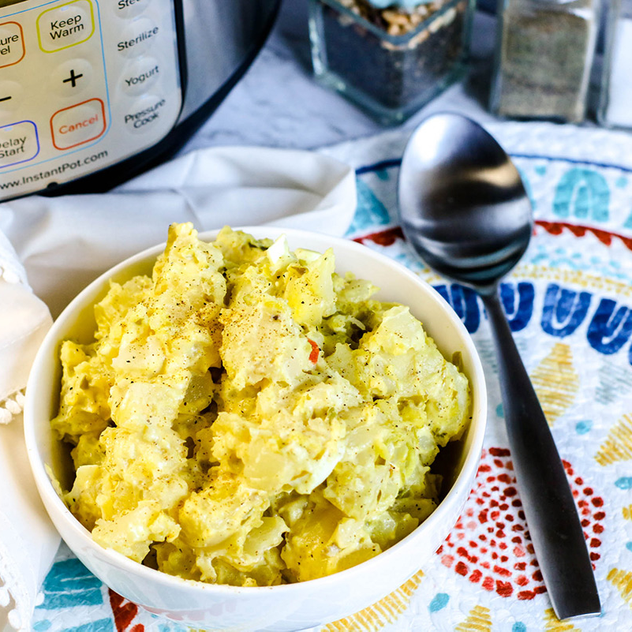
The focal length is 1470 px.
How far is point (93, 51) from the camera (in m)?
0.46
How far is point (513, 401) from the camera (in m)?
0.47
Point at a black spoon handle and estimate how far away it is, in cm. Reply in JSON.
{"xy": [542, 481], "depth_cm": 45.5}
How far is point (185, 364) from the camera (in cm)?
41.9
